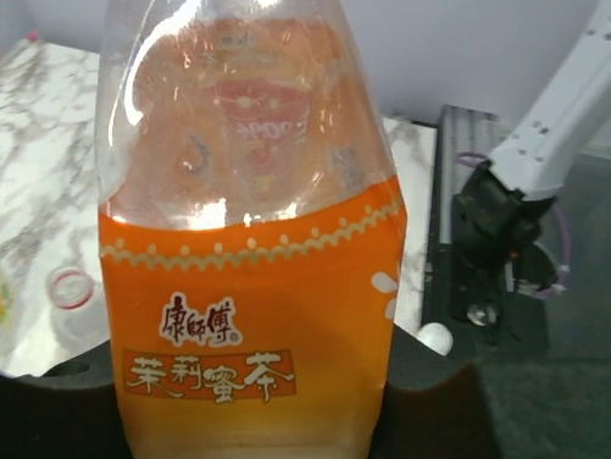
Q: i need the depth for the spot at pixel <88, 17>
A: About 81.5cm.
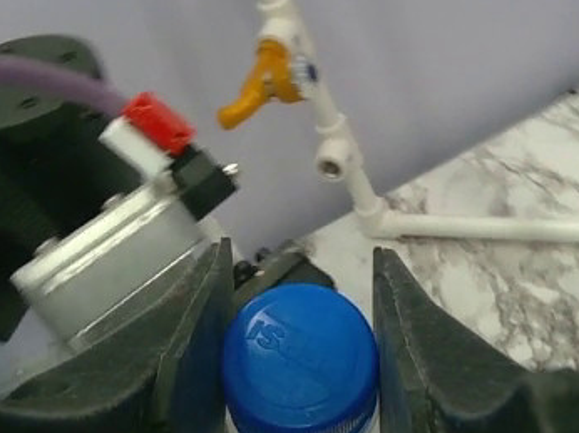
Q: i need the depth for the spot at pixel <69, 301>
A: About 15.8cm.
